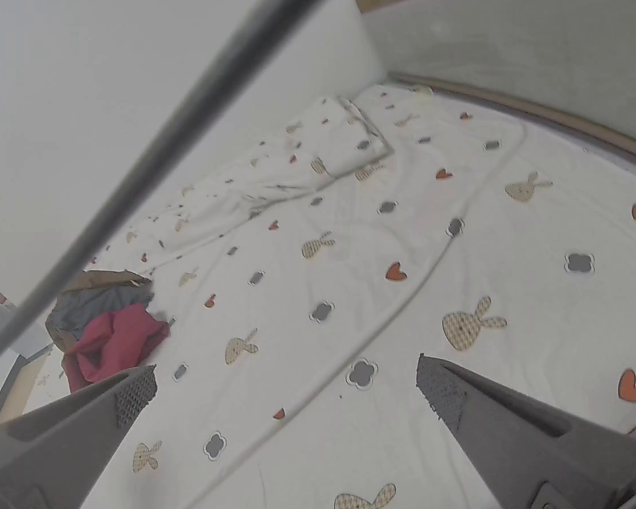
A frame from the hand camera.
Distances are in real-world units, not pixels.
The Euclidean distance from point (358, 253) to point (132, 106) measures 1243 mm.
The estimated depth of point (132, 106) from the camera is 1086 mm.
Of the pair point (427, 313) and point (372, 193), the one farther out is point (372, 193).
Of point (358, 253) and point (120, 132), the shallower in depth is point (358, 253).
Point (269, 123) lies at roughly 1278 mm from the camera.
